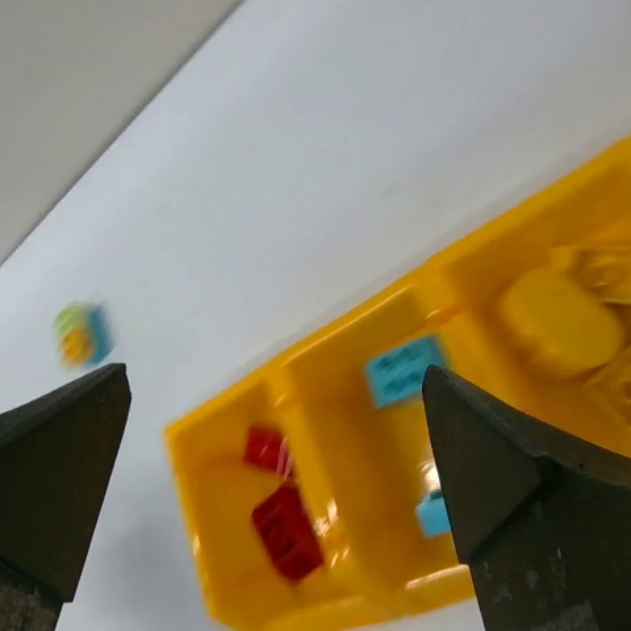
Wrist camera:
To put the red bricks @ 283,534 on the opposite side of the yellow bricks @ 598,272 in the camera's view, should it be moved left or right?
[A] left
[B] right

B

Cropping steadily from the left border, which object starts losing pixels first: the blue bricks @ 401,372 or the red bricks @ 283,534?
[A] the blue bricks
[B] the red bricks

B

Would a small move of the gripper to the camera's left take it farther from the yellow bricks @ 598,272?
[A] yes
[B] no

A

After rotating the image 180 degrees, would the red bricks @ 283,534 be shown lower than the yellow bricks @ 598,272?
[A] no
[B] yes

A

Turned upside down, would this picture show the blue bricks @ 401,372 on the gripper's right?
[A] yes
[B] no

B

